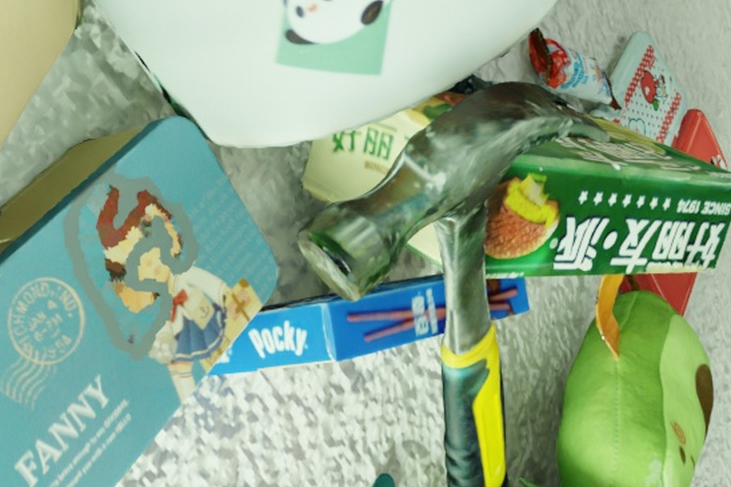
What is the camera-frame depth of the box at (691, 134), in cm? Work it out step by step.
Edge pixels: (648, 34), (677, 311)
Actual span across the view: about 21.0 cm
Span in pixels = sqrt((677 - 648)^2 + (311 - 34)^2) = 279 px
Focal length: about 1220 px
Distance from the camera = focal length * actual span / span in pixels = 1220 * 21.0 / 279 = 91.8 cm
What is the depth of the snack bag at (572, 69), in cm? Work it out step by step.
Edge pixels: (527, 48), (614, 100)
Actual span across the view: about 7.0 cm
Span in pixels = sqrt((614 - 527)^2 + (100 - 48)^2) = 101 px
Distance from the camera = focal length * actual span / span in pixels = 1220 * 7.0 / 101 = 84.6 cm
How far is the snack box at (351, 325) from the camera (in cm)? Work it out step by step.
Edge pixels: (215, 362), (529, 299)
Actual span across the view: about 14.5 cm
Span in pixels = sqrt((529 - 215)^2 + (362 - 299)^2) = 320 px
Distance from the camera = focal length * actual span / span in pixels = 1220 * 14.5 / 320 = 55.3 cm
